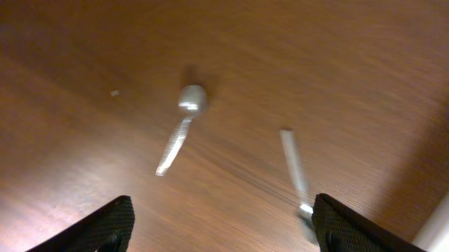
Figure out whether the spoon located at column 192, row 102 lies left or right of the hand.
Left, that's it.
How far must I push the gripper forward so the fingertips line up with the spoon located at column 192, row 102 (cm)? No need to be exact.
Roughly 18 centimetres.
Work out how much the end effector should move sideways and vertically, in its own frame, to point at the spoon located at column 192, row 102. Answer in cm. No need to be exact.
Shift 4 centimetres left and 2 centimetres down.
